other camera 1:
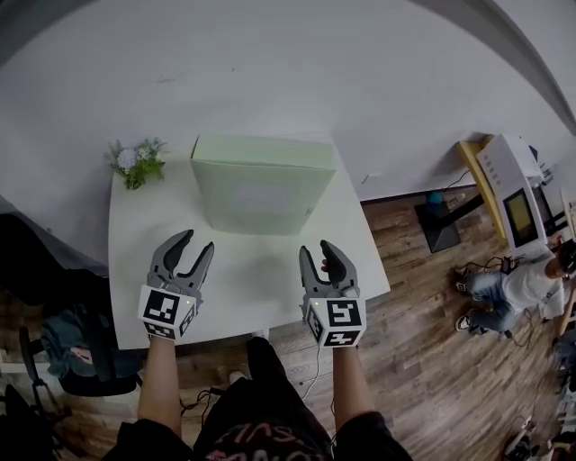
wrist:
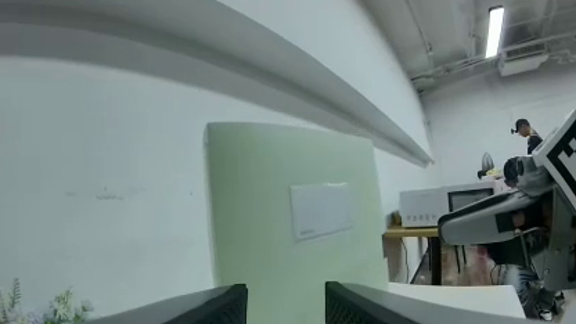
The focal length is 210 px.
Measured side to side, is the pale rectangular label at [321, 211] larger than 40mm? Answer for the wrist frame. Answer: Yes.
